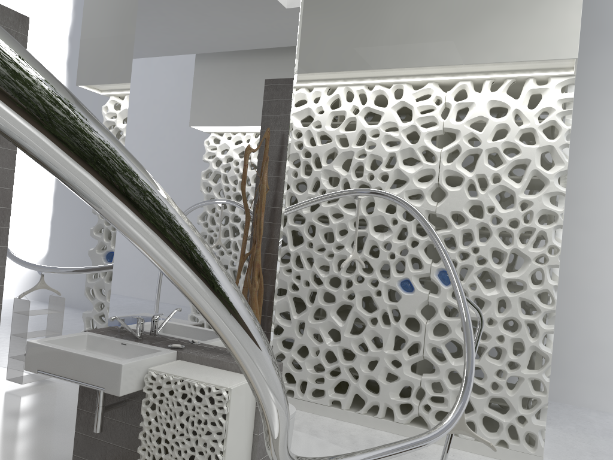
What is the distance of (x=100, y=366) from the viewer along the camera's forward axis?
2481 mm

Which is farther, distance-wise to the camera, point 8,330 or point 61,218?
point 61,218

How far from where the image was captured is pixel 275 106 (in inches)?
108

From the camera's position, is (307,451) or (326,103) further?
(326,103)

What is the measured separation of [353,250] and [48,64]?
28.1 ft

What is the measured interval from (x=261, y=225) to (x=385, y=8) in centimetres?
268

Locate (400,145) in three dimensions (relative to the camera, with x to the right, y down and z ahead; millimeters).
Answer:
(845, -759, 4789)

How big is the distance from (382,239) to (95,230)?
3536mm

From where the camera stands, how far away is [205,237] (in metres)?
2.89

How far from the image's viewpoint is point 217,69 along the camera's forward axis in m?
2.91

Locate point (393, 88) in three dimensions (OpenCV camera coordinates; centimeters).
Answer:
(79, -129, 483)

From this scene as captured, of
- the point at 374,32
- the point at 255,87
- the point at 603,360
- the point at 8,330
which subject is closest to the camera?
the point at 255,87

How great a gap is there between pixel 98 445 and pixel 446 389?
9.23 feet

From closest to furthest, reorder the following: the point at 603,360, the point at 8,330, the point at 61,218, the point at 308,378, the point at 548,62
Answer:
the point at 548,62
the point at 308,378
the point at 603,360
the point at 8,330
the point at 61,218

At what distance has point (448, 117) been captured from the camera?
459 centimetres

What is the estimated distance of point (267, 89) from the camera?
277 cm

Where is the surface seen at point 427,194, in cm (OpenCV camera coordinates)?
(106, -31, 466)

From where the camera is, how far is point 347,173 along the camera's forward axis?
5.00m

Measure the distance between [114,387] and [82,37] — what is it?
15.9 feet

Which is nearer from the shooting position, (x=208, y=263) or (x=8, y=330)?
(x=208, y=263)

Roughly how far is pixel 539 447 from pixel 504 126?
2.59m

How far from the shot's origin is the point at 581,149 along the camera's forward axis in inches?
243

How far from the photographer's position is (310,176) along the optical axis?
16.8ft
